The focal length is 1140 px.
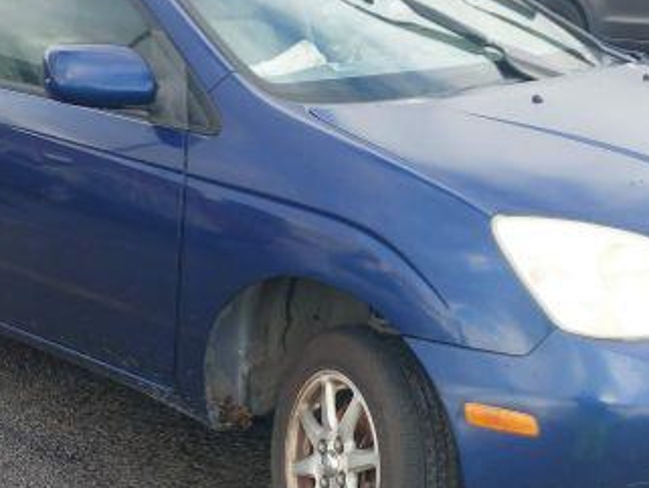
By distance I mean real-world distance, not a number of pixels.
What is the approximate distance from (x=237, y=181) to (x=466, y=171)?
558 mm

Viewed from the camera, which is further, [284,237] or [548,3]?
[548,3]

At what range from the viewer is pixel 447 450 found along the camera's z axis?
7.86 ft

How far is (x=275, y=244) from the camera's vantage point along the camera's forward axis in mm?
2605

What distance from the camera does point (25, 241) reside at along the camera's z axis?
10.8ft

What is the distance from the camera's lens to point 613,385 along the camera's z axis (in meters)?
2.19

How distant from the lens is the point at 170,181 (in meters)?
2.85

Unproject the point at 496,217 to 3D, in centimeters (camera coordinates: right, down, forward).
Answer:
(36, -5, 236)

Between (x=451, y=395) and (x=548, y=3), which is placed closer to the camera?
(x=451, y=395)

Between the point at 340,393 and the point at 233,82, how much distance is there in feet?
2.62

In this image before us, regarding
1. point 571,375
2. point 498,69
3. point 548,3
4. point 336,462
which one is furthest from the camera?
point 548,3

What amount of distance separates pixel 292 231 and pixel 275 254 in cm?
7

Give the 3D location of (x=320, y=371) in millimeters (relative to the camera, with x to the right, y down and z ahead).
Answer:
(-9, 293, 2623)

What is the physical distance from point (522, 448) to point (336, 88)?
41.9 inches

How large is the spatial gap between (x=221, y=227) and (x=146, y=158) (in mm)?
325

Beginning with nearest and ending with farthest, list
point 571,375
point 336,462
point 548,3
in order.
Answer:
1. point 571,375
2. point 336,462
3. point 548,3

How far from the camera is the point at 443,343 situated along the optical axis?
231 centimetres

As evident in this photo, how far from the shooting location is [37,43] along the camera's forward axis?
10.9ft

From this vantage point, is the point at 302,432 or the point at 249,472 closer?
the point at 302,432

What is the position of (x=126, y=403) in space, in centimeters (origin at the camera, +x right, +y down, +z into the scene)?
(-66, 53, 380)

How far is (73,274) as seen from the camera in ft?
10.4

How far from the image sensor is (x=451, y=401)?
7.55ft

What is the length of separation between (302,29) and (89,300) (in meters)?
0.94
